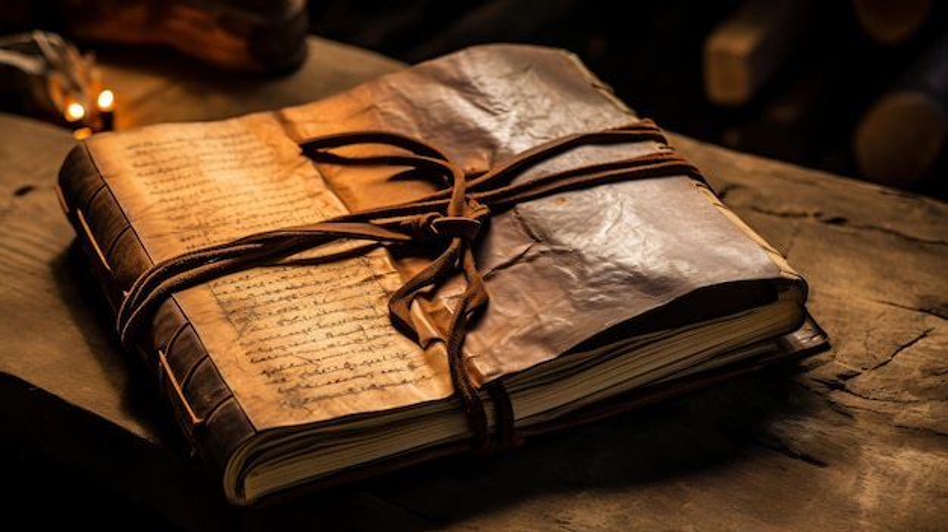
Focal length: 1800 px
The straight-line distance between the knotted leather cord at (417, 225) and the old leather journal at (423, 269) is 2 cm.
The distance between the lens and the knotted leather cord at (417, 225) is 53 cm.
